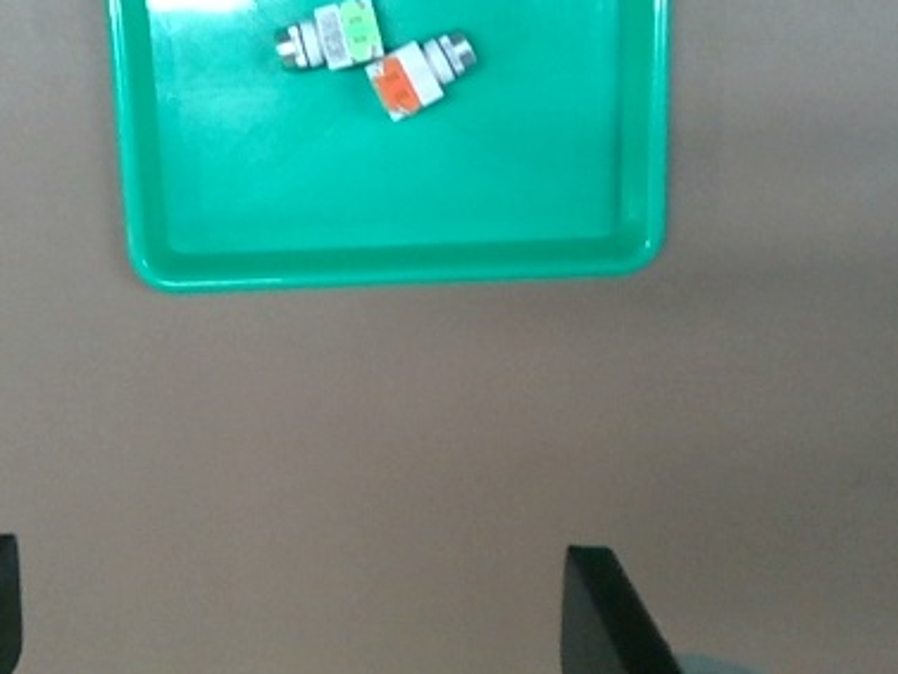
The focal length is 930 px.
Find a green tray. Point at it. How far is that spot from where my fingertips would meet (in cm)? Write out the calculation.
Where the fingertips would meet: at (292, 599), depth ~ 16.4 cm
Green tray: at (272, 179), depth ~ 59.5 cm
Ahead = object depth - fingertip depth = 59.5 - 16.4 = 43.1 cm
Right of the fingertips ~ -4.0 cm
Down from the fingertips ~ -10.8 cm
Distance = sqrt(ahead**2 + right**2 + down**2) = sqrt(43.1**2 + (-4.0)**2 + (-10.8)**2) = 44.6 cm
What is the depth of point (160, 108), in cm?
58.4
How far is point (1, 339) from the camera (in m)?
0.62
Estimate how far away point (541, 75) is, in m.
0.58
